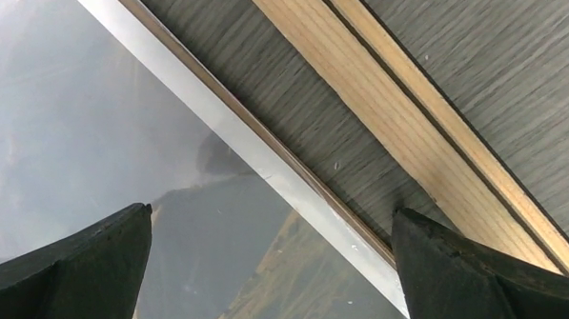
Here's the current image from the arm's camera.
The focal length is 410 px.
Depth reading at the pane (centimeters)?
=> 18.3 centimeters
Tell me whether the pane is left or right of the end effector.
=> left
